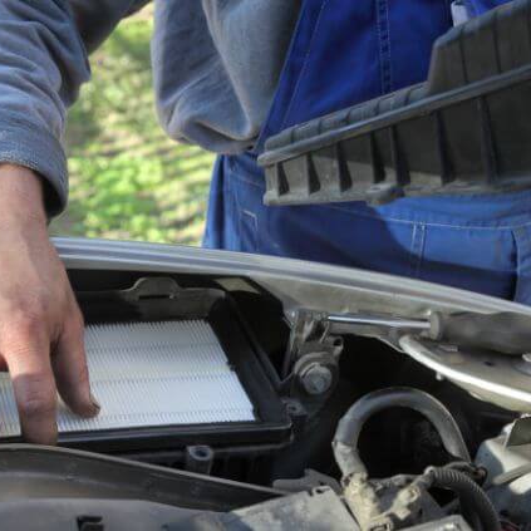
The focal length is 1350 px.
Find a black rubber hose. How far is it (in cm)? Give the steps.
Pixel: (388, 402)
Edge pixels: (334, 434), (451, 416)
Span in the image = √((451 - 334)² + (434 - 416)²) = 118 px
Physical span ≈ 7.4 cm
Distance = focal length × physical span / span in the image = 1350 × 7.4 / 118 = 84.7 cm
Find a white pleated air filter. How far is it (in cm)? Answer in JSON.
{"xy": [133, 383], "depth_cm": 88.5}
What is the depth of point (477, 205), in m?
1.017
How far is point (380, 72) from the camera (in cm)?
100.7
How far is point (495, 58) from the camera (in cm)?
74.2
